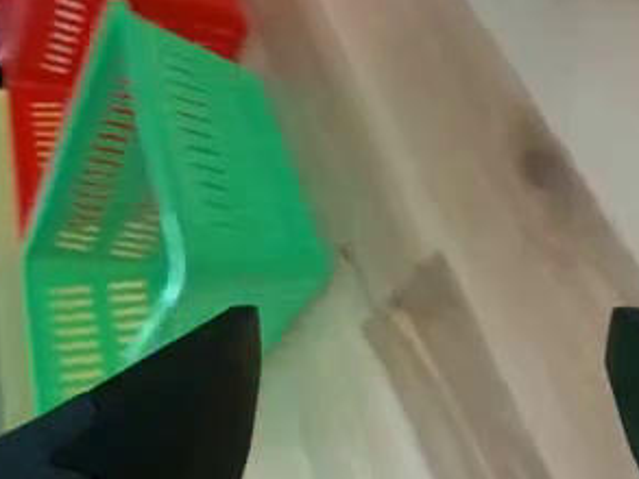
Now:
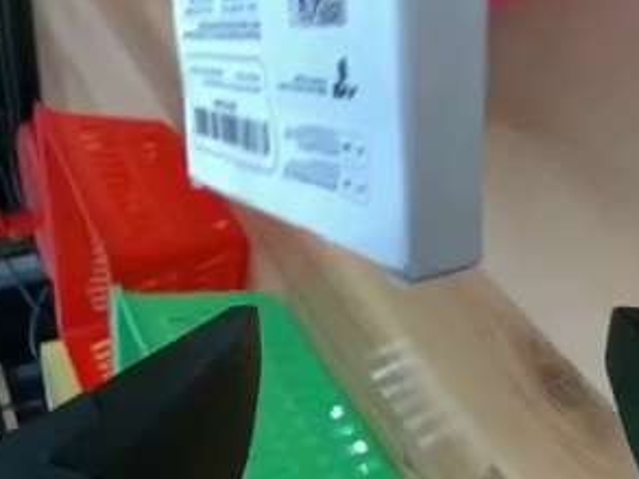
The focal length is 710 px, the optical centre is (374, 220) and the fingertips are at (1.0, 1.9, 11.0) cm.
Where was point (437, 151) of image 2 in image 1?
out of view
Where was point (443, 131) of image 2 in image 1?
out of view
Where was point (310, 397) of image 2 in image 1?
[272, 163]
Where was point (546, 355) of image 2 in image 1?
[537, 139]
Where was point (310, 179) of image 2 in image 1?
out of view
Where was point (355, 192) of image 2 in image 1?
out of view
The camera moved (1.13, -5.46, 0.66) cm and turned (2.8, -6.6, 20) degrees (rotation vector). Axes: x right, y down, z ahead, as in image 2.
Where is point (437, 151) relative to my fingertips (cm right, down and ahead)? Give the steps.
Match in image 1: out of view, so can't triangulate
Depth by eye ≈ 9.3 cm
Right of the camera = (x - centre x) * depth / focal length = (437 - 374) * 9.3 / 710 = 0.8 cm
Down from the camera = (y - centre y) * depth / focal length = (151 - 220) * 9.3 / 710 = -0.9 cm
Offset = (right, down, depth) - fingertips = (0.8, -0.9, 9.3) - (1.0, 1.9, 11.0) = (-0.2, -2.8, -1.7) cm
Between the fingers? no
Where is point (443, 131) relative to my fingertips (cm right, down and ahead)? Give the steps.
Match in image 1: out of view, so can't triangulate
Depth by eye ≈ 9.3 cm
Right of the camera = (x - centre x) * depth / focal length = (443 - 374) * 9.3 / 710 = 0.9 cm
Down from the camera = (y - centre y) * depth / focal length = (131 - 220) * 9.3 / 710 = -1.2 cm
Offset = (right, down, depth) - fingertips = (0.9, -1.2, 9.3) - (1.0, 1.9, 11.0) = (-0.1, -3.1, -1.7) cm
Between the fingers? no
